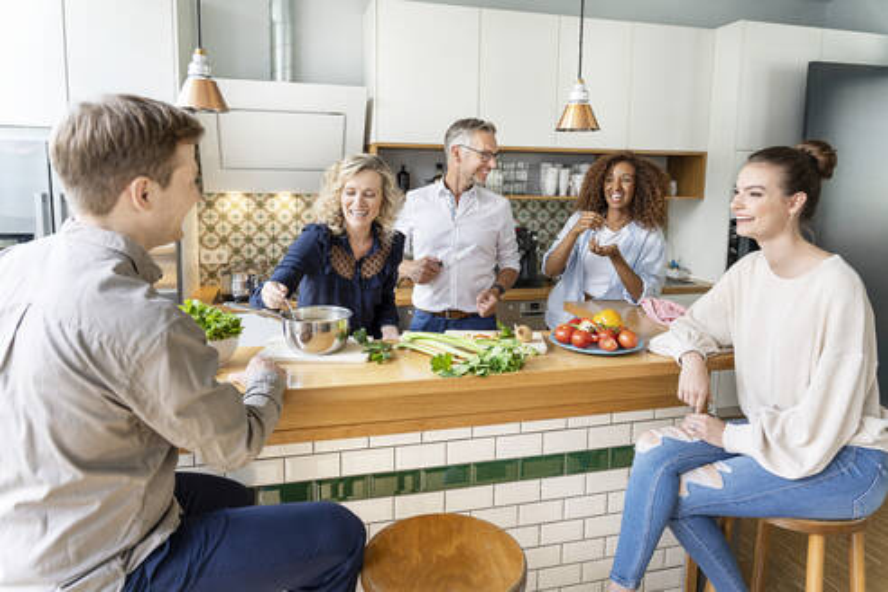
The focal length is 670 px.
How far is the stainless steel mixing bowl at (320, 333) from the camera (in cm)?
195.8
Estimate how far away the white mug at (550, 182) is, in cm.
472.7
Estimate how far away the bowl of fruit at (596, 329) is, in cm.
219.5
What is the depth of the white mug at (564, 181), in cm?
473.8
